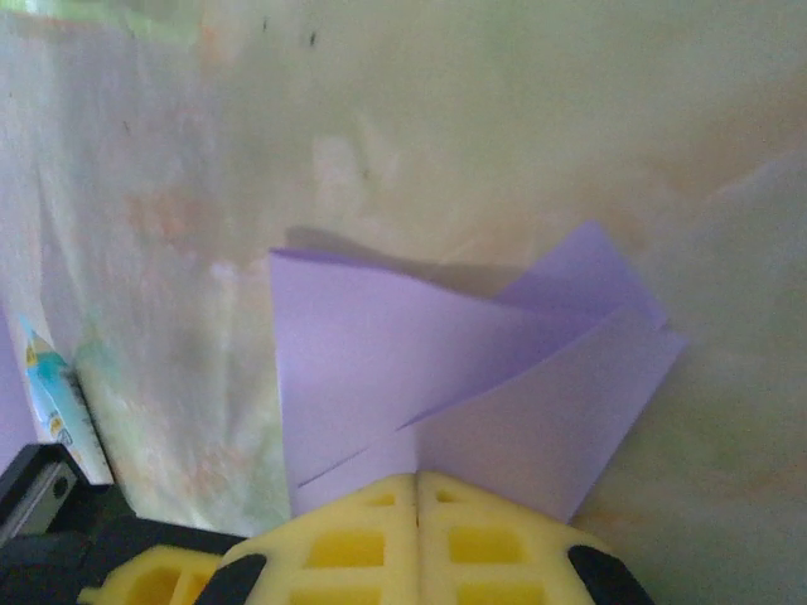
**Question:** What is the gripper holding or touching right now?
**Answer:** A folded purple paper

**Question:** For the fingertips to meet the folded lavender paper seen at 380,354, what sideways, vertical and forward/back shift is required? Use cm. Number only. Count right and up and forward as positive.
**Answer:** [-0.7, 2.3, 1.3]

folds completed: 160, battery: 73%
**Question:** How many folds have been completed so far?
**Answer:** 160 folds

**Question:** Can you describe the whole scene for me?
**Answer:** A yellow-fingered gripper is at a piece of folded light purple paper on a pale surface with soft green and orange patches. At the left edge there is a small blue and white tube-like item with a pointed tip, near some black parts.

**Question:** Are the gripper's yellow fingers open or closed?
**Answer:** The yellow fingers are closed together.

